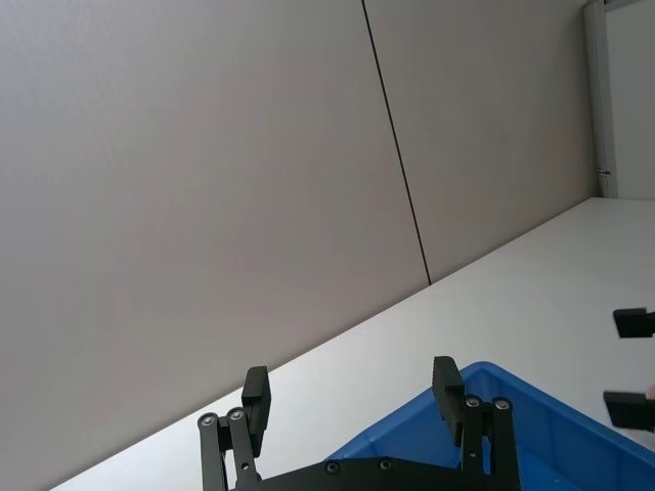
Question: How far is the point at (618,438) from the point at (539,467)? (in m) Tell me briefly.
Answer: roughly 0.087m

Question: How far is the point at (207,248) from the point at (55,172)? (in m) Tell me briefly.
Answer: roughly 0.173m

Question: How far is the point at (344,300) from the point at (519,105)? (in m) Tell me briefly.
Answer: roughly 0.444m

